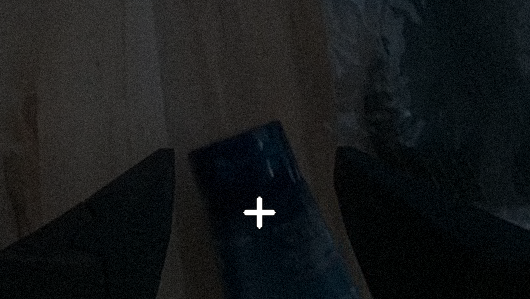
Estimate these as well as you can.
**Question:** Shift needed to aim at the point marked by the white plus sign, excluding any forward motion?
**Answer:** Left 0.001 m, then down 0.010 m

